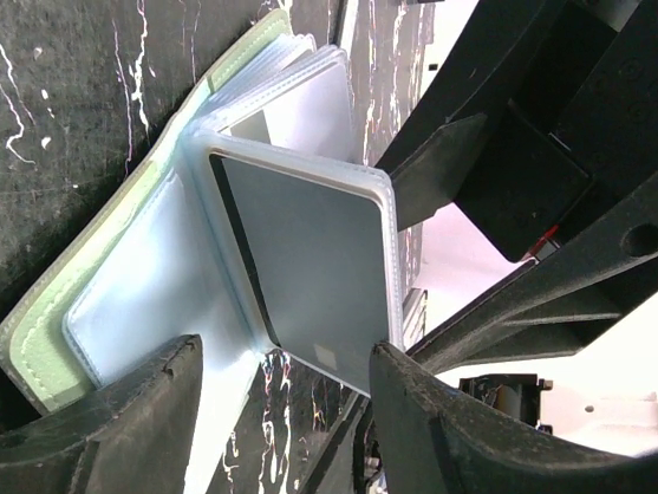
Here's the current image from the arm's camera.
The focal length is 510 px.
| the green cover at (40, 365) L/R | left |
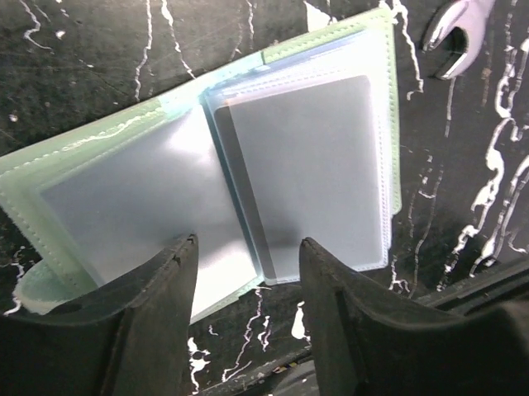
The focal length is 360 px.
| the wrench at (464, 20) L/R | right |
